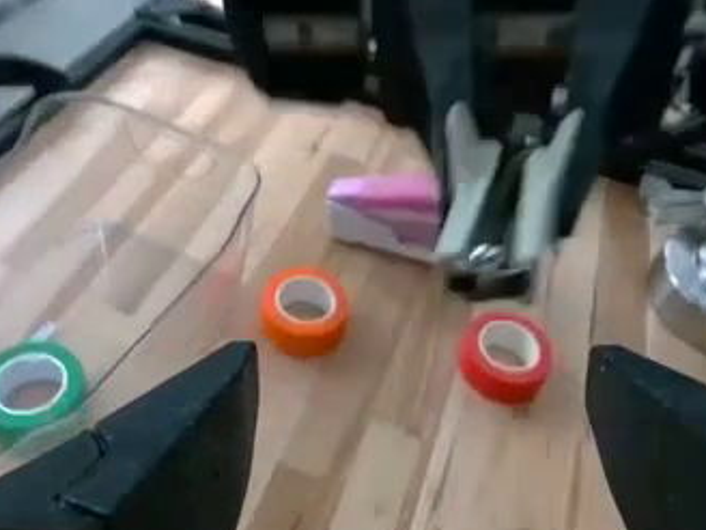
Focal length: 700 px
(1) The orange tape roll at <302, 296> is to the right of the end effector, true? True or false?
Solution: False.
